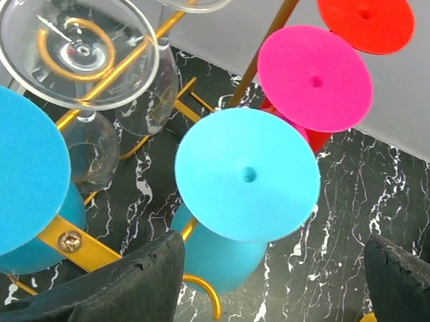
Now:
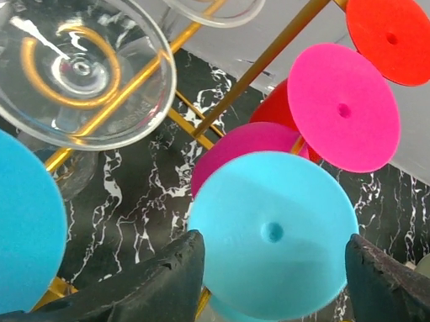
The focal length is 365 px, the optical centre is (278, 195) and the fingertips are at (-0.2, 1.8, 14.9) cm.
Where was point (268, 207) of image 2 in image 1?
[242, 154]
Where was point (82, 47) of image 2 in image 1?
[84, 35]
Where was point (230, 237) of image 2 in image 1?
[209, 177]
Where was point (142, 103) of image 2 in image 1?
[132, 76]
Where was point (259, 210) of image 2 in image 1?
[234, 156]
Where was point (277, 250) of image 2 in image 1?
[253, 188]
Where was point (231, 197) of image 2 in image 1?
[208, 145]
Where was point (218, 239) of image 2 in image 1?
[198, 183]
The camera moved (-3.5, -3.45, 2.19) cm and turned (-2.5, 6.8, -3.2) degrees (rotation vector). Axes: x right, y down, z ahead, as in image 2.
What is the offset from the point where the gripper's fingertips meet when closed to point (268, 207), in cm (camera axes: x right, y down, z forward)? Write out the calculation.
In image 1: (242, 154)
Lens distortion: small
Without the rotation = (242, 154) rotated by (2.5, -6.8, 3.2) degrees = (200, 134)
Shift in y = 134 - 207 = -73 px
Pixels from centre = 134 - 195 = -61 px
Depth = (focal length * move down - pixels from centre * move ahead) / shift = (365 * (-3.45) - (-61) * 2.19) / (-73) = (-1259.25 - (-133.59)) / (-73) = -1125.66 / (-73) = 15.4 cm
Right of the camera = (x - centre x) * depth / focal length = (268 - 278) * 15.4 / 365 = -0.4 cm
Down from the camera = (y - centre y) * depth / focal length = (207 - 195) * 15.4 / 365 = 0.5 cm
From the fingertips = (right, down, depth) - fingertips = (-0.4, 0.5, 15.4) - (-0.2, 1.8, 14.9) = (-0.2, -1.3, 0.5) cm
Between the fingers? maybe
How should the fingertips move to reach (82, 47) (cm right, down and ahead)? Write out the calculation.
In image 1: (84, 35)
Lens distortion: small
Without the rotation = (84, 35) rotated by (2.5, -6.8, 3.2) degrees = (30, -10)
Shift in y = -10 - 47 = -57 px
Pixels from centre = -10 - 195 = -205 px
Depth = (focal length * move down - pixels from centre * move ahead) / shift = (365 * (-3.45) - (-205) * 2.19) / (-57) = (-1259.25 - (-448.95)) / (-57) = -810.3 / (-57) = 14.2 cm
Right of the camera = (x - centre x) * depth / focal length = (82 - 278) * 14.2 / 365 = -7.6 cm
Down from the camera = (y - centre y) * depth / focal length = (47 - 195) * 14.2 / 365 = -5.8 cm
From the fingertips = (right, down, depth) - fingertips = (-7.6, -5.8, 14.2) - (-0.2, 1.8, 14.9) = (-7.4, -7.6, -0.7) cm
Between the fingers? no
